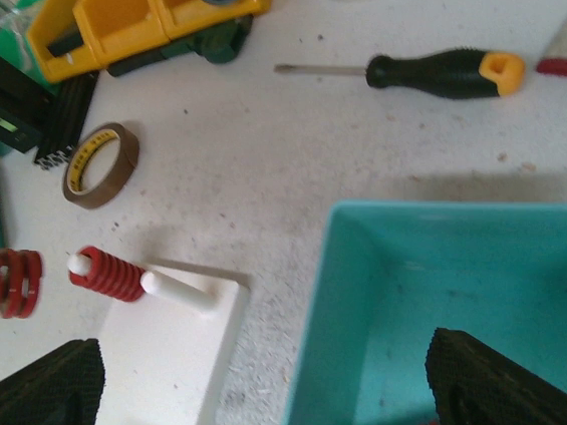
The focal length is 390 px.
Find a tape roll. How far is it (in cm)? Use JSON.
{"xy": [94, 196], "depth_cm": 39.9}
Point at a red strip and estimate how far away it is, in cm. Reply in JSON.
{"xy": [561, 66], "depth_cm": 22.2}
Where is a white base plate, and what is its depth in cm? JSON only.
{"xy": [167, 349], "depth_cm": 27.3}
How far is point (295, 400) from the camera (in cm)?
16.1
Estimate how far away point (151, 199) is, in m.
0.373
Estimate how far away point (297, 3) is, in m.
0.382
